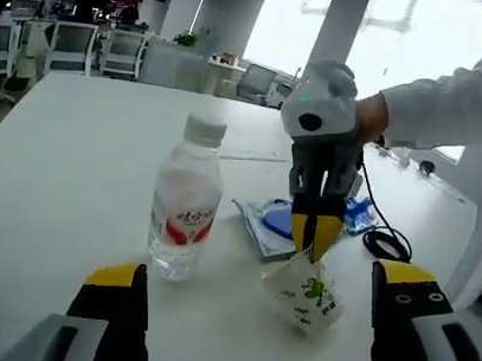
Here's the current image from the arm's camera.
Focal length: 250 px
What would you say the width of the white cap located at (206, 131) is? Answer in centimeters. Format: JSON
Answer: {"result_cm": 3.0}
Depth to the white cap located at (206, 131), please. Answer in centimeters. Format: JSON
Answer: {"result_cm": 18.6}
